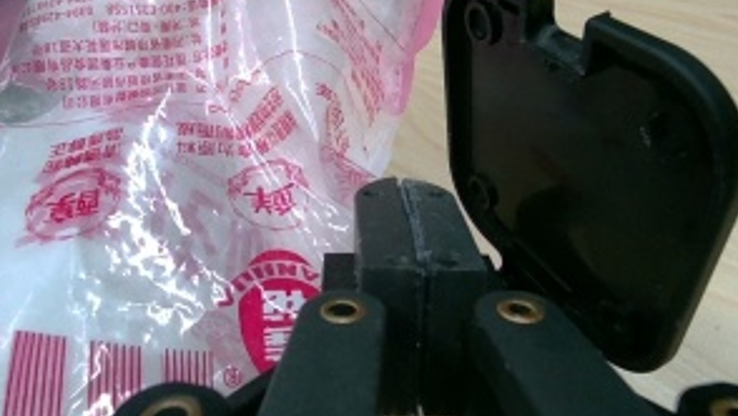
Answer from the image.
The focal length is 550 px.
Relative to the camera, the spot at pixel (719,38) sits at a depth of 31.2 cm.
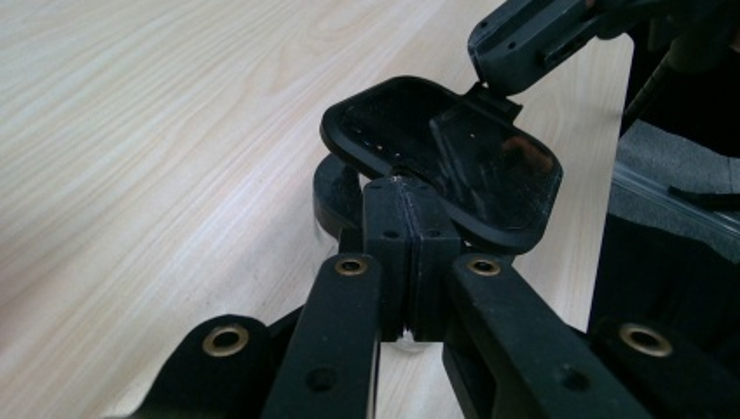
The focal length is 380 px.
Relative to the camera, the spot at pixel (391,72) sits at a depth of 30.5 cm.
